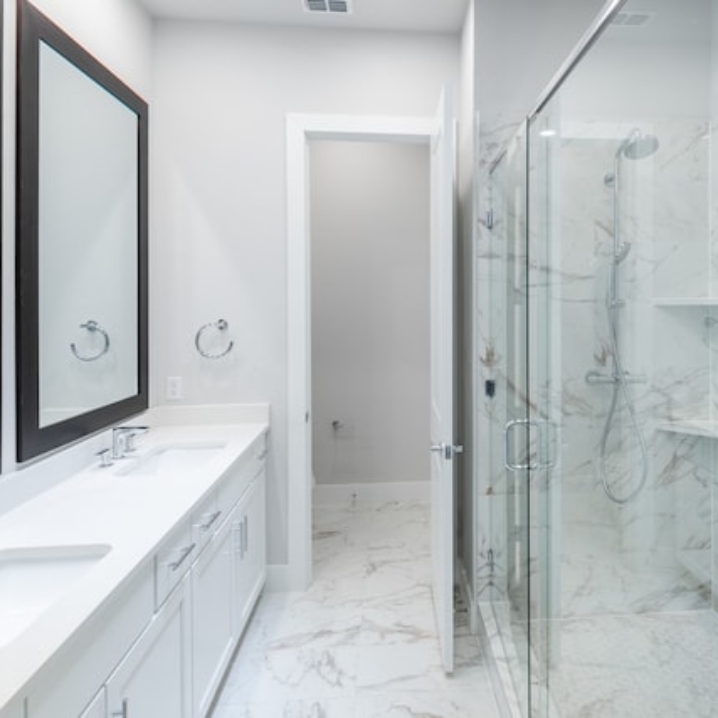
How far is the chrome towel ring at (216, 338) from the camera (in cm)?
257.8
